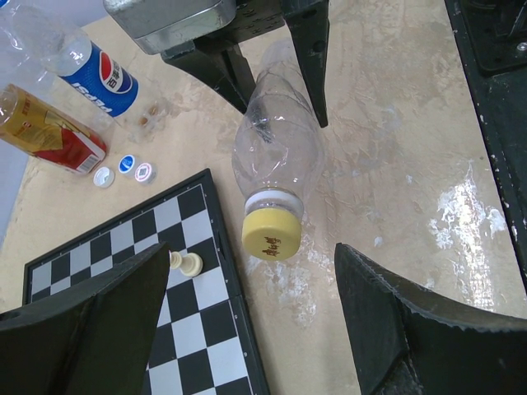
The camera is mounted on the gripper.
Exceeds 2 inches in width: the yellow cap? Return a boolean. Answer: false
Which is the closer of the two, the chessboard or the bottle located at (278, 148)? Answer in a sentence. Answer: The closer one is the bottle.
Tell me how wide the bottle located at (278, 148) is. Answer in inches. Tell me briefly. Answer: roughly 2.1 inches
